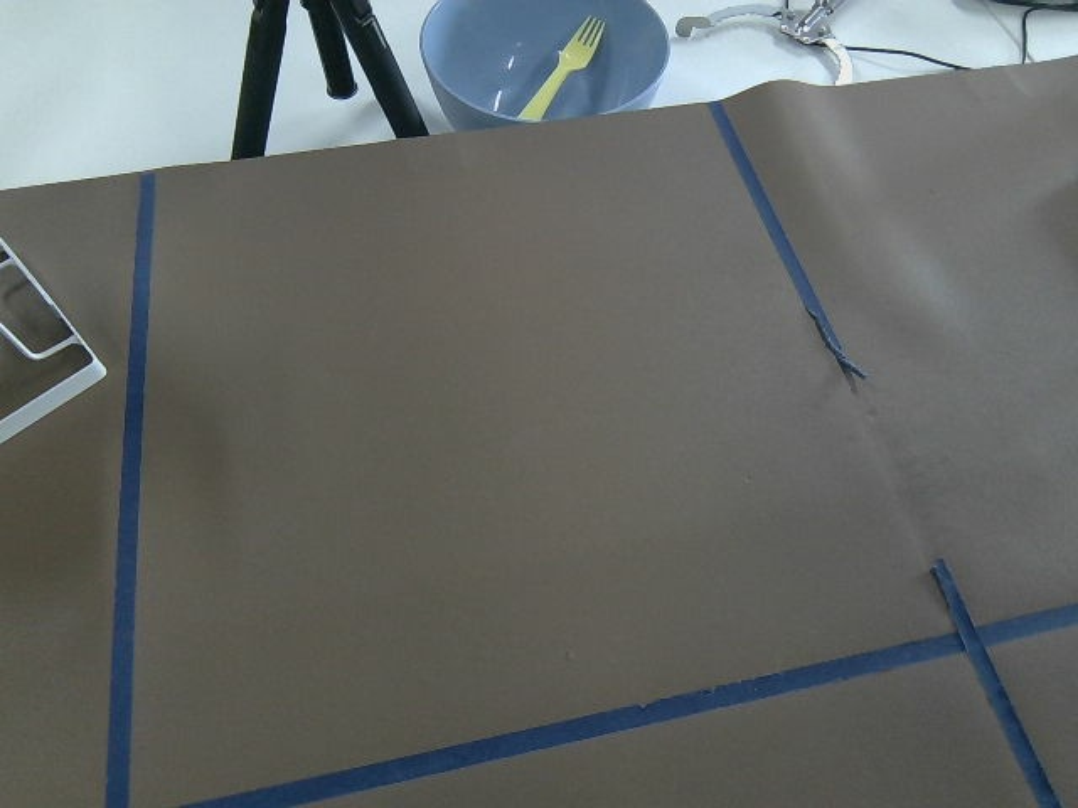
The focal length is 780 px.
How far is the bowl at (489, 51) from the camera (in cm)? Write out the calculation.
True size ≈ 18.8 cm
Edges: (425, 64), (666, 64)
Size in pixels = 666 − 425 = 241 px
Depth = focal length × true size ÷ size in pixels = 780 × 18.8 ÷ 241 = 60.8 cm
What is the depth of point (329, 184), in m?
0.521
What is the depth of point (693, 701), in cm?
36.7
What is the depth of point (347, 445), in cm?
42.7
